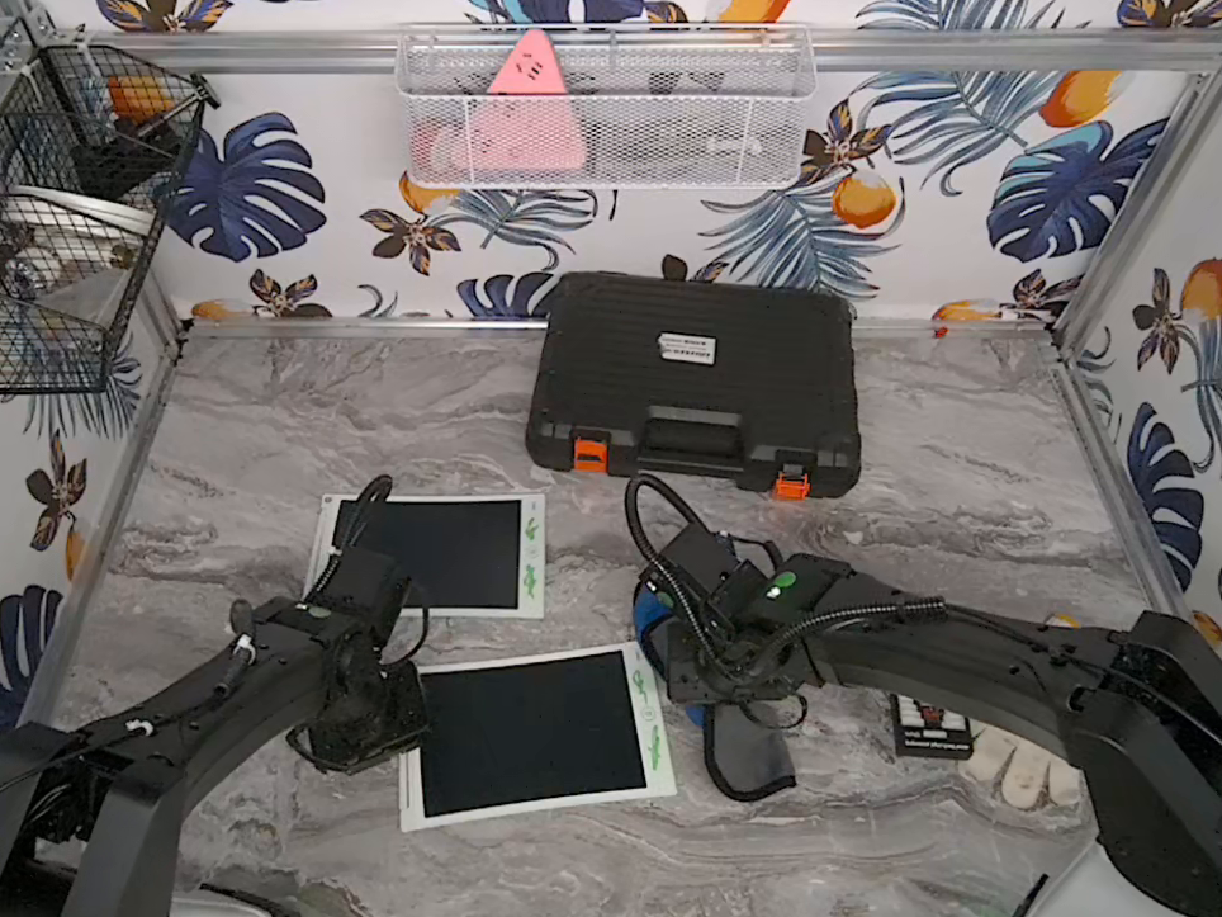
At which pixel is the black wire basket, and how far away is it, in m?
(23, 254), 0.849 m
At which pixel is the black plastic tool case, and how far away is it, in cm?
(667, 376), 110.9 cm
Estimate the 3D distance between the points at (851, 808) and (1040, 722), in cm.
41.2
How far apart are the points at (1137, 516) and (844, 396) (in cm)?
38.5
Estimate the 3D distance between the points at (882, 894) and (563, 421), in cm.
54.8
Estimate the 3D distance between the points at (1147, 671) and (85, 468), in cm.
105.2
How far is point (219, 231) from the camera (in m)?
1.174
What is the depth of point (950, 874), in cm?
82.6
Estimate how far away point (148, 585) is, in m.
1.007
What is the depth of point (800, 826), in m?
0.853
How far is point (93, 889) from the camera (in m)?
0.431
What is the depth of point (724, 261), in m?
1.212
